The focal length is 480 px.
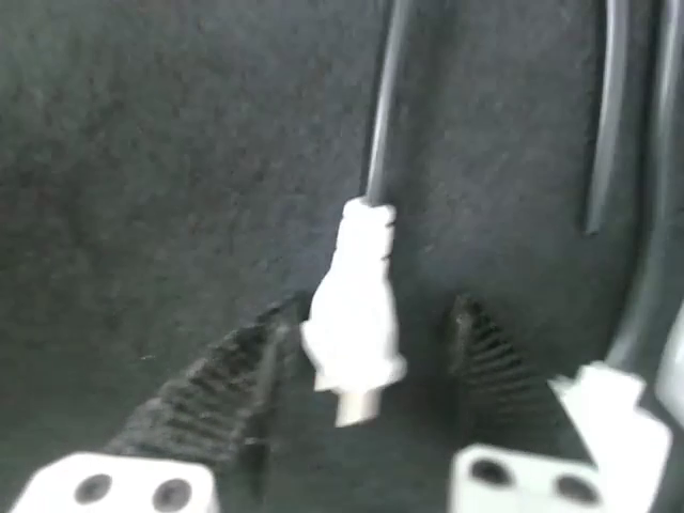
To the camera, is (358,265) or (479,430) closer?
(479,430)

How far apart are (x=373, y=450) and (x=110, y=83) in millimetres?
110

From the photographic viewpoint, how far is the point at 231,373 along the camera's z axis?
101 mm

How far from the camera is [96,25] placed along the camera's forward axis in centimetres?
10.1

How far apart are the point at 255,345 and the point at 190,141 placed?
4.8 centimetres

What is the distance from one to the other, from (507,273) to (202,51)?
0.084 m

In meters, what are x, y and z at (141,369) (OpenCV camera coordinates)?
(-0.050, 0.031, 0.126)

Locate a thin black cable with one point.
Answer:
(384, 107)

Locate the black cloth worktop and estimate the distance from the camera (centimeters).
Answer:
(140,160), 11.0 centimeters

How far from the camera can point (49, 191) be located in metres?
0.113

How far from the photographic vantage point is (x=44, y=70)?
0.343 ft

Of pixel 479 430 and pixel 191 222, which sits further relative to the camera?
pixel 191 222

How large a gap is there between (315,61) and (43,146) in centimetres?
6.4

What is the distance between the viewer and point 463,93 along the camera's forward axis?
0.336ft

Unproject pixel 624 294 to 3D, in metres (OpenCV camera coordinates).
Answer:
(0.068, 0.011, 0.114)

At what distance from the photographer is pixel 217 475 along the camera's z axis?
0.256 ft

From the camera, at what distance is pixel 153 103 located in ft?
0.347

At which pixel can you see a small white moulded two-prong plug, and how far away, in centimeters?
[352,310], 11.4 centimeters

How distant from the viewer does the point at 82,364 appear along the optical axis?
12.7 cm

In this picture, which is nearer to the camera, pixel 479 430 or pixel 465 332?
pixel 479 430
